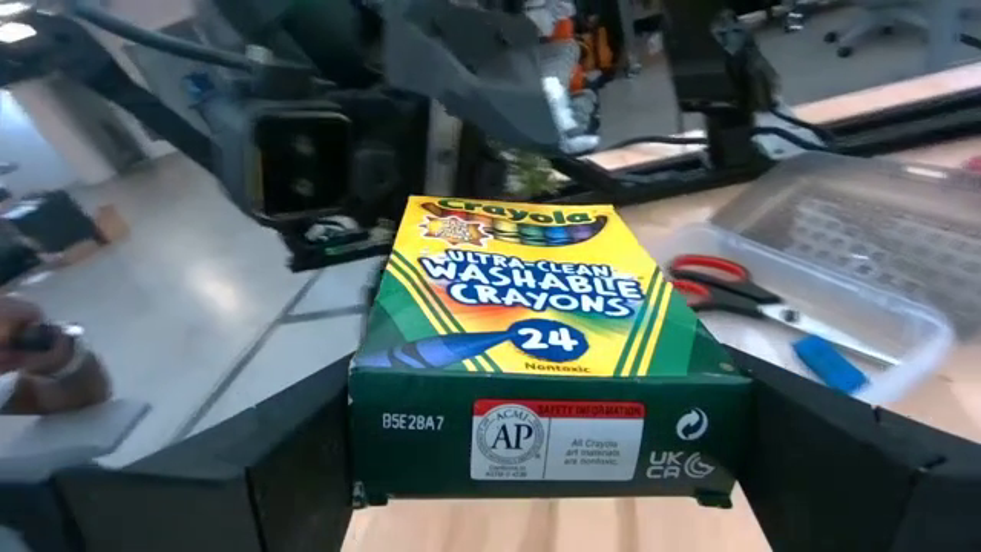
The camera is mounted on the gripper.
How far apart are the jaw tips and the box near (528, 368), in cm?
2.5

